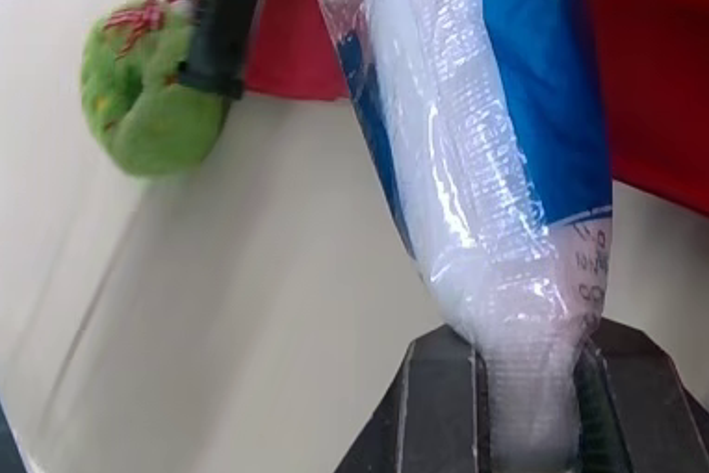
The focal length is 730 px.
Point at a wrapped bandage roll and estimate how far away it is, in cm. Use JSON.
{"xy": [485, 97], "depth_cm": 8.6}
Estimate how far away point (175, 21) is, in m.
0.226
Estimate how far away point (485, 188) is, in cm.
8.3
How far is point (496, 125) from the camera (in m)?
0.085
